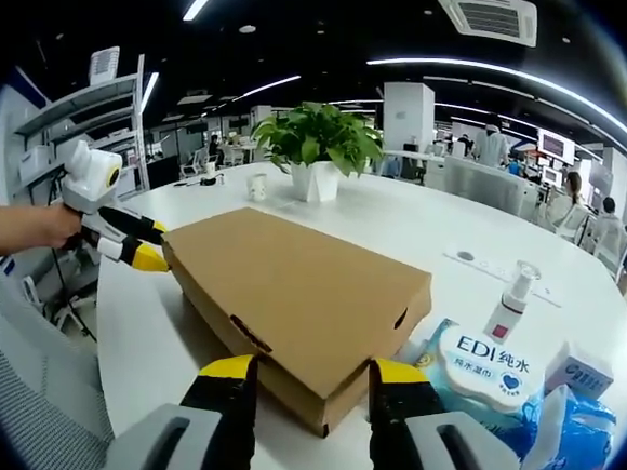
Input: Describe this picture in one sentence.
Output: Grippers with yellow tips are at a brown cardboard box on a white table in an open office, with a potted plant, a small bottle and packs of wipes nearby.
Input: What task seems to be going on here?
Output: Handling a cardboard box with grippers
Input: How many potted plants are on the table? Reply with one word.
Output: One
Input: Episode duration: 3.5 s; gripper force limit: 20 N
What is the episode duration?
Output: 3.5 seconds
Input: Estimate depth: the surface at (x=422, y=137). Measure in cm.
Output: 441.3 centimetres.
